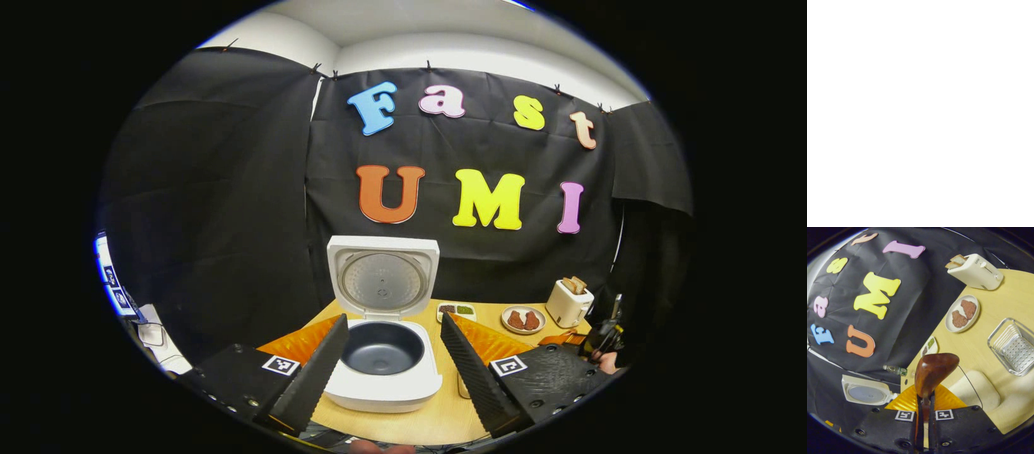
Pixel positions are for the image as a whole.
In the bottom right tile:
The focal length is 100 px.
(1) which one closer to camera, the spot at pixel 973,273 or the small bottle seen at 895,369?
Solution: spot at pixel 973,273
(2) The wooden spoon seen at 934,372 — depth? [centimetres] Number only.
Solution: 7.7
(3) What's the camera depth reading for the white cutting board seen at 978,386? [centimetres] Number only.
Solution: 21.1
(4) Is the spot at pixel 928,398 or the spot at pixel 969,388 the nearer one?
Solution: spot at pixel 928,398
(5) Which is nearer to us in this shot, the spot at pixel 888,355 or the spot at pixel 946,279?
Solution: spot at pixel 946,279
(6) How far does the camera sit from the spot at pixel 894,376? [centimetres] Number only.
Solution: 107.0
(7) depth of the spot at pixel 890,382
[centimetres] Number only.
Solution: 108.2
